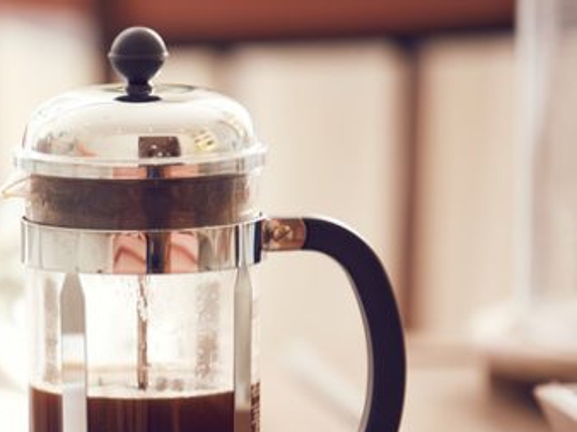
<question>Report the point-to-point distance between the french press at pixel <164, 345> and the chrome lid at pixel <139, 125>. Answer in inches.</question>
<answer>4.0</answer>
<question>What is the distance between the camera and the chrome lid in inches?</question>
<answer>44.1</answer>
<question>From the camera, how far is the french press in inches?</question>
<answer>46.1</answer>
